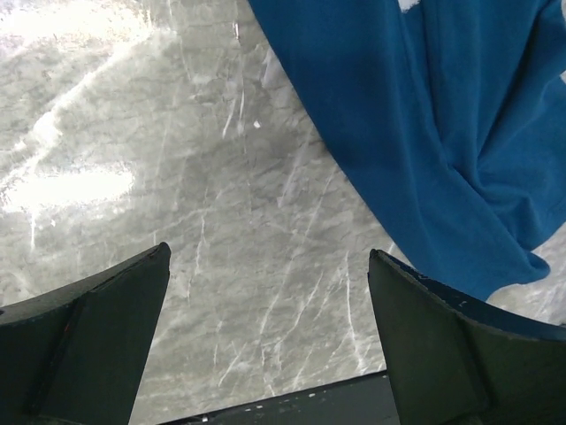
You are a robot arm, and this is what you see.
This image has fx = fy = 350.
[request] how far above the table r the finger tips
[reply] 10 cm.
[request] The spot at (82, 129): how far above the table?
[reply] 0 cm.
